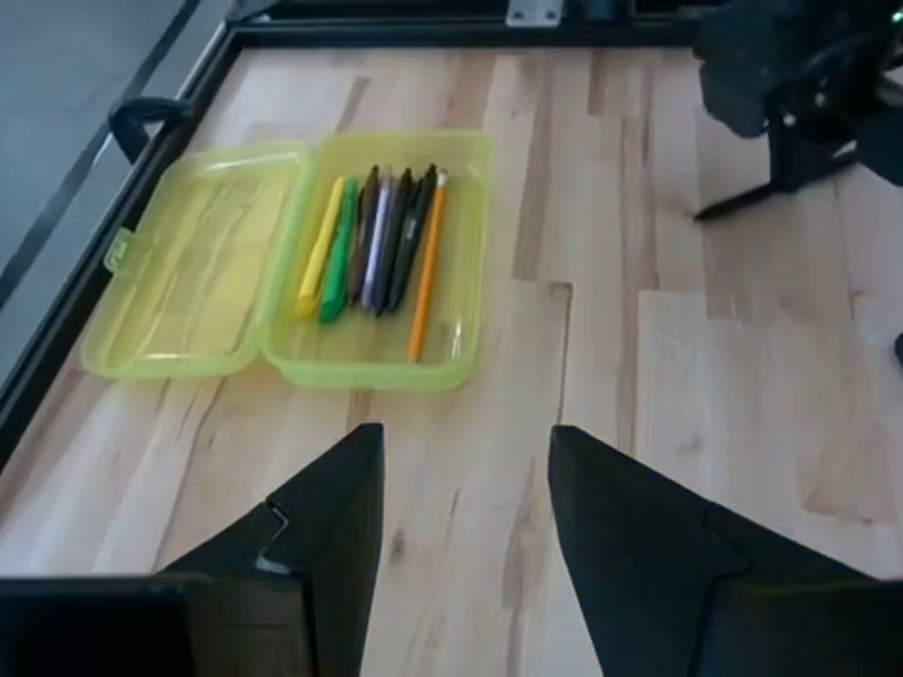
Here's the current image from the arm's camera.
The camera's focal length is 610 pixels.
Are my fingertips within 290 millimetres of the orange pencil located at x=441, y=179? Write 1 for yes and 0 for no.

0

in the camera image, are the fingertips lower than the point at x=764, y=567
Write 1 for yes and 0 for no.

0.

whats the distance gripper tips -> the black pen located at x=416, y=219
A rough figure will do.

15 inches.

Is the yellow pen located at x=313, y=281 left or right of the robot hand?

Going by the photo, left.

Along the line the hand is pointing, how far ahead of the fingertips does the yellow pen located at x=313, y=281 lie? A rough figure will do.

Approximately 13 inches.

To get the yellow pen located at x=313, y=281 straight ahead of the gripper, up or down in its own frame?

Go down.

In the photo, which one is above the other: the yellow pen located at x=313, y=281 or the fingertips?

The yellow pen located at x=313, y=281 appears above the fingertips in the photo.

